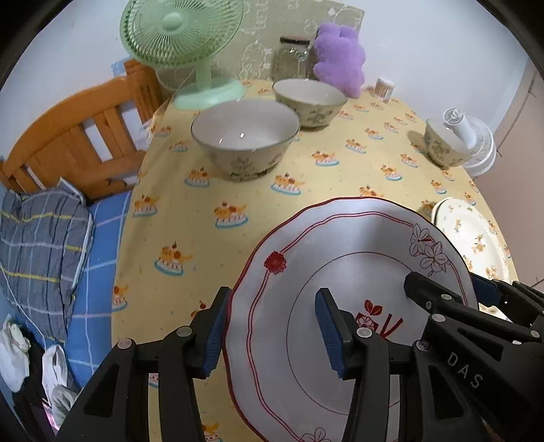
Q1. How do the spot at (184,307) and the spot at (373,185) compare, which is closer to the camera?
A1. The spot at (184,307).

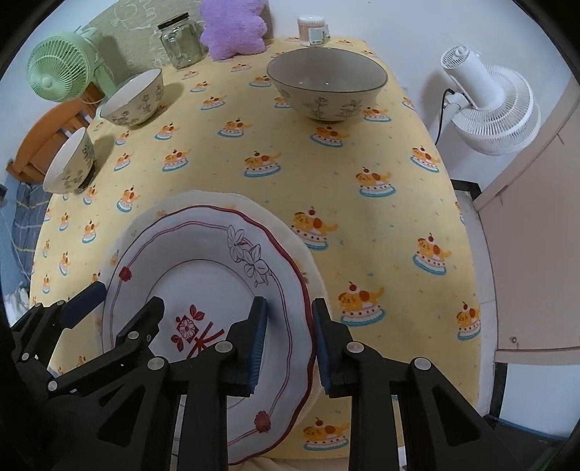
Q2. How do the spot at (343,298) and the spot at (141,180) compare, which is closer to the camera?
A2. The spot at (343,298).

